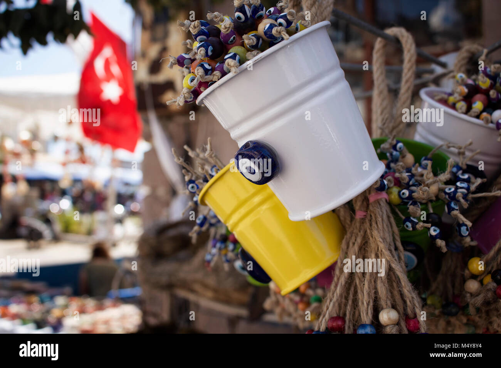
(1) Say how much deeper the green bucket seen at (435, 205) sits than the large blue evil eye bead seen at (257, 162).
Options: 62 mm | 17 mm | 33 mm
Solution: 62 mm
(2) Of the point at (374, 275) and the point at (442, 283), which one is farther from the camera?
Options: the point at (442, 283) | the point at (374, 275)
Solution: the point at (442, 283)
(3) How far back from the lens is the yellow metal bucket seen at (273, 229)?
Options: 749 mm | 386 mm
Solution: 386 mm
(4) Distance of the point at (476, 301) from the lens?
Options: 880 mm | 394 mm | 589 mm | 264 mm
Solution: 394 mm
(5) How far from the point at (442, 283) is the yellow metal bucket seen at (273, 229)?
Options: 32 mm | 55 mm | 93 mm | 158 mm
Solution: 158 mm
